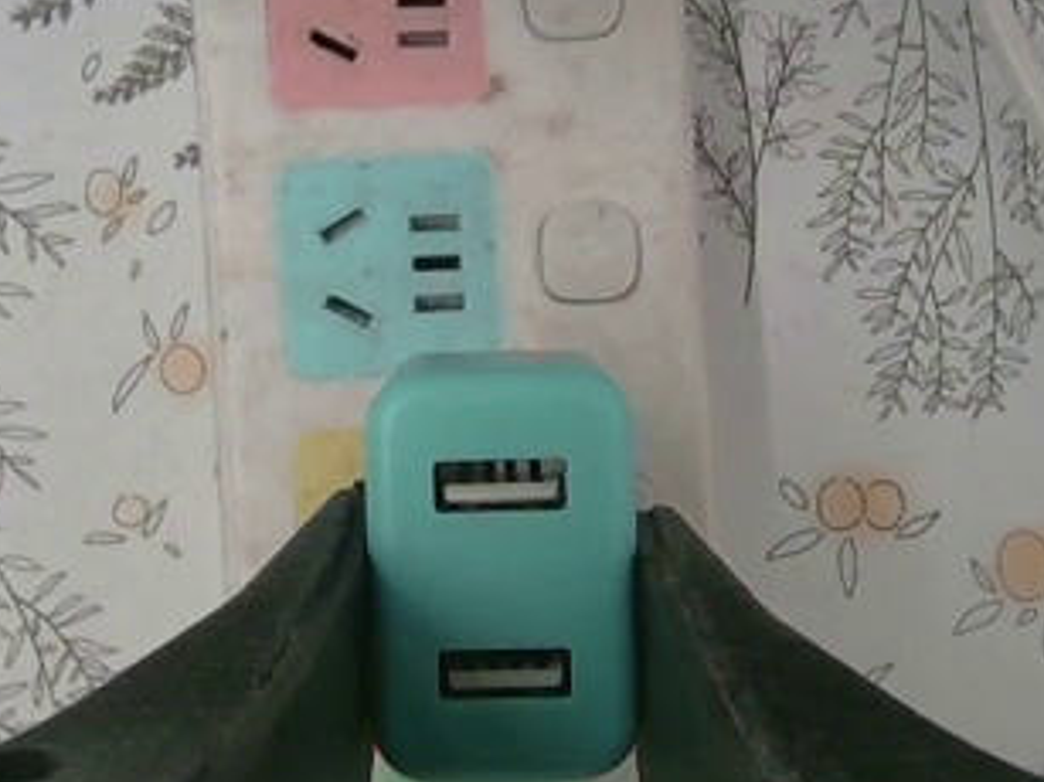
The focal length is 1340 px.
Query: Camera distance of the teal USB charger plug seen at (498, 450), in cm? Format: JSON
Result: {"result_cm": 13}
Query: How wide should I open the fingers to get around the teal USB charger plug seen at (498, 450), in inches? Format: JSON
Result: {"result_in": 1}
